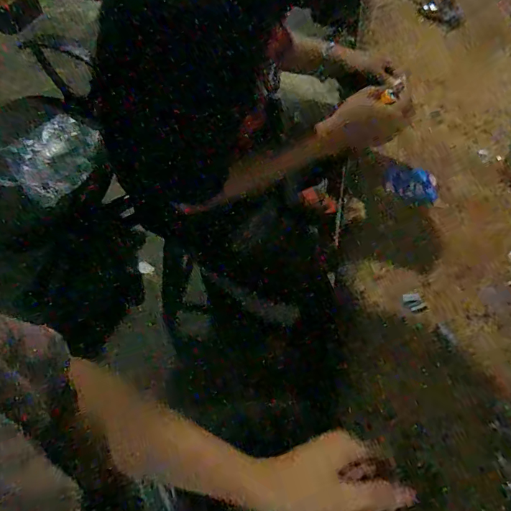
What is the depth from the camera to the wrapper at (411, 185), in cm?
67.6
